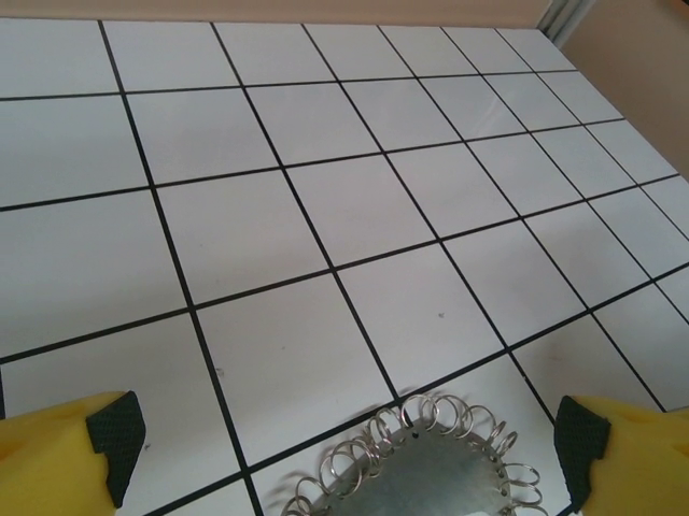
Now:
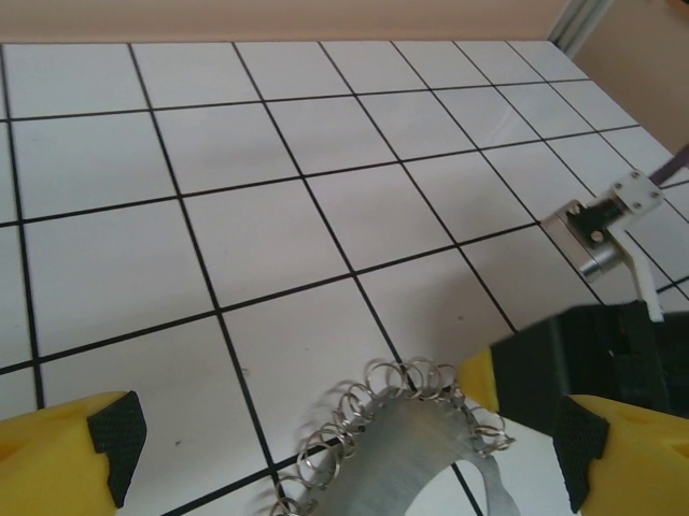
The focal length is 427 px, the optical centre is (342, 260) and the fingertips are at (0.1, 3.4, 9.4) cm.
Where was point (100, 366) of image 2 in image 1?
[65, 366]
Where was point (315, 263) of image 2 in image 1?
[294, 258]
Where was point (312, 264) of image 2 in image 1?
[291, 259]
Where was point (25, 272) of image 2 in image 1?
out of view
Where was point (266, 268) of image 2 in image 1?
[242, 263]
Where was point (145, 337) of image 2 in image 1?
[115, 335]
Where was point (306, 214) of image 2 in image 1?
[285, 206]
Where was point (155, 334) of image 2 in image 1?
[125, 333]
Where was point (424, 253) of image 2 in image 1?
[406, 248]
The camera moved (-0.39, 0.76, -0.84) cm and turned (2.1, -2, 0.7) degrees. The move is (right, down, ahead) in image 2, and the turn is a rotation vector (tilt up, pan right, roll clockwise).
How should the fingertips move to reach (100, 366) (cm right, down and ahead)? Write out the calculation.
In image 1: (65, 366)
Lens distortion: small
Without the rotation = (65, 366) rotated by (-2.1, 2, -0.7) degrees = (85, 384)
Shift in y = 384 - 366 = 18 px
Pixels from centre = 384 - 260 = 124 px
Depth = (focal length × move down - pixels from centre × move ahead) / shift = (427 × 0.76 - 124 × (-0.84)) / 18 = (324.52 - (-104.16)) / 18 = 428.68 / 18 = 23.8 cm
Right of the camera = (x - centre x) × depth / focal length = (100 - 342) × 23.8 / 427 = -13.5 cm
Down from the camera = (y - centre y) × depth / focal length = (366 - 260) × 23.8 / 427 = 5.9 cm
Offset = (right, down, depth) - fingertips = (-13.5, 5.9, 23.8) - (0.1, 3.4, 9.4) = (-13.6, 2.5, 14.4) cm
Between the fingers? no
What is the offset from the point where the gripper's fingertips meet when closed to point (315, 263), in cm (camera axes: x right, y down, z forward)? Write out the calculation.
In image 1: (294, 258)
Lens distortion: small
Without the rotation = (294, 258) rotated by (-2.1, 2, -0.7) degrees = (309, 274)
Shift in y = 274 - 263 = 11 px
Pixels from centre = 274 - 260 = 14 px
Depth = (focal length × move down - pixels from centre × move ahead) / shift = (427 × 0.76 - 14 × (-0.84)) / 11 = (324.52 - (-11.76)) / 11 = 336.28 / 11 = 30.6 cm
Right of the camera = (x - centre x) × depth / focal length = (315 - 342) × 30.6 / 427 = -1.9 cm
Down from the camera = (y - centre y) × depth / focal length = (263 - 260) × 30.6 / 427 = 0.2 cm
Offset = (right, down, depth) - fingertips = (-1.9, 0.2, 30.6) - (0.1, 3.4, 9.4) = (-2.0, -3.2, 21.2) cm
Between the fingers? no
